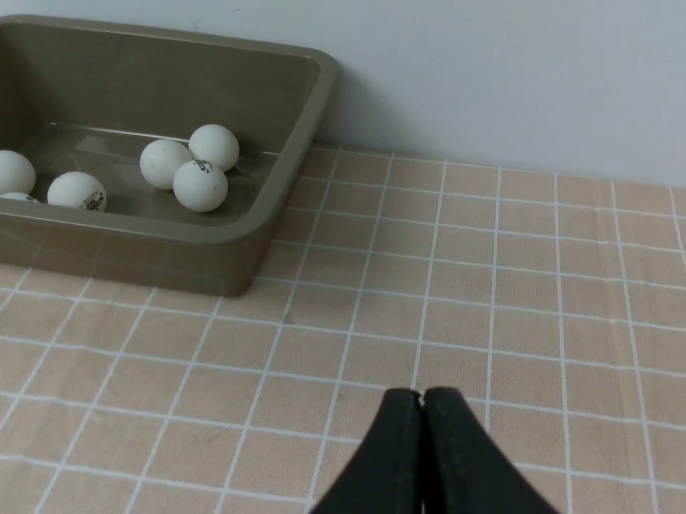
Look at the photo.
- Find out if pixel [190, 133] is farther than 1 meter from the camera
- no
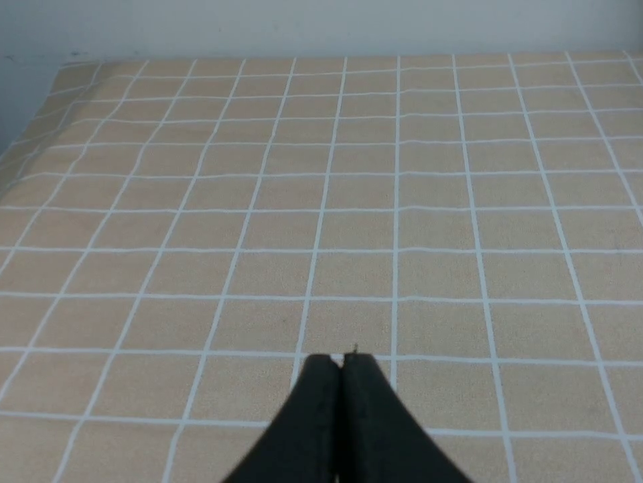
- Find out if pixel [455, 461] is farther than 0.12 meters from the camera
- yes
